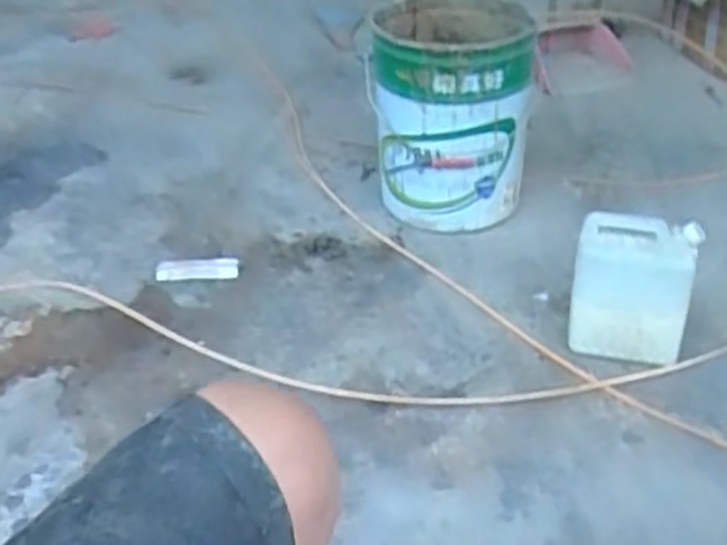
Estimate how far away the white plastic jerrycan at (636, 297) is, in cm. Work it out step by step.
Endpoints: (643, 215), (622, 360)
Real size: about 20.8 cm
Apparent size = sqrt((643 - 622)^2 + (360 - 215)^2) = 147 px
Focal length: about 810 px
Depth = focal length * real size / apparent size = 810 * 20.8 / 147 = 114.6 cm
